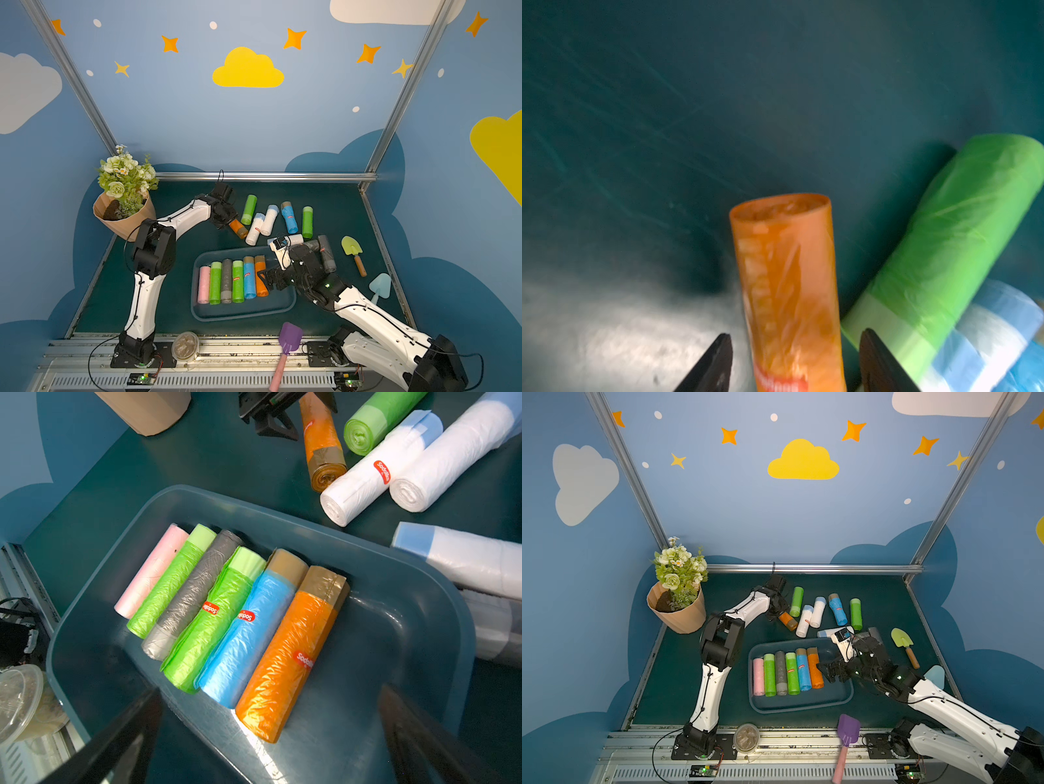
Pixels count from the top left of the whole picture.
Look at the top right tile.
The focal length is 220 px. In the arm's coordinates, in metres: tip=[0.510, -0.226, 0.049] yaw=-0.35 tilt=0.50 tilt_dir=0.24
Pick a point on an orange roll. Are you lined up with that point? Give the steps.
Orange roll: at (789, 288)
Where the gripper would land: (793, 333)
Offset right in the picture ≈ -0.009 m
Offset up in the picture ≈ 0.031 m
Picture right, in the arm's axes = (cos(yaw), sin(yaw)) = (cos(-0.35), sin(-0.35)) = (0.939, -0.343)
Picture up, in the arm's axes = (-sin(yaw), cos(yaw)) = (0.343, 0.939)
Move = offset right × picture right + offset up × picture up = -0.009 × (0.939, -0.343) + 0.031 × (0.343, 0.939) = (0.002, 0.032) m
Target = tip + move = (0.510, -0.226) + (0.002, 0.032) = (0.512, -0.194) m
Distance to move = √(0.002² + 0.032²) = 0.032 m
Lined up (within 0.02 m)? 0.032 ≥ 0.02, so no
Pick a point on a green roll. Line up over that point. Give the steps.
Green roll: at (958, 237)
Where the gripper would land: (793, 333)
Offset right in the picture ≈ 0.087 m
Offset up in the picture ≈ 0.033 m
Picture right, in the arm's axes = (cos(yaw), sin(yaw)) = (cos(-0.35), sin(-0.35)) = (0.939, -0.343)
Picture up, in the arm's axes = (-sin(yaw), cos(yaw)) = (0.343, 0.939)
Move = offset right × picture right + offset up × picture up = 0.087 × (0.939, -0.343) + 0.033 × (0.343, 0.939) = (0.093, 0.001) m
Target = tip + move = (0.510, -0.226) + (0.093, 0.001) = (0.603, -0.225) m
Distance to move = √(0.093² + 0.001²) = 0.093 m
Lined up already (within 0.02 m)? 0.093 ≥ 0.02, so no
